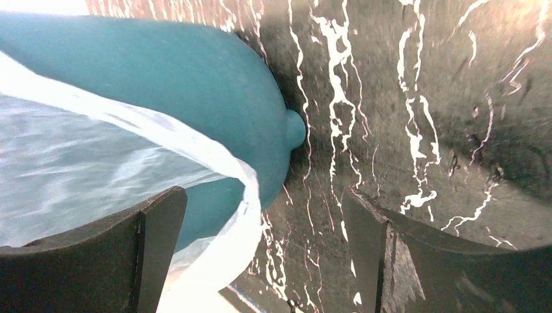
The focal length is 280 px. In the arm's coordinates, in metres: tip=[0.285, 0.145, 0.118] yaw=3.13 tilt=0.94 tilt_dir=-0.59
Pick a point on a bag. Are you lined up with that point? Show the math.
Bag: pixel (92, 156)
Spot straight below the gripper: (369, 144)
Offset right in the image: about -0.049 m
Offset up in the image: about 0.022 m (measured parallel to the ground, though from here the point appears below the landing spot)
Image right, in the arm's axes = (cos(yaw), sin(yaw)) = (cos(3.13), sin(3.13)) = (-1.000, 0.012)
Image up, in the arm's axes = (-sin(yaw), cos(yaw)) = (-0.012, -1.000)
Move = offset right * image right + offset up * image up = -0.049 * (-1.000, 0.012) + 0.022 * (-0.012, -1.000) = (0.049, -0.023) m
New position = tip + move = (0.285, 0.145) + (0.049, -0.023) = (0.334, 0.122) m
Distance to move = sqrt(0.049^2 + (-0.023)^2) = 0.054 m
Lined up (within 0.02 m)? 0.054 >= 0.02, so no
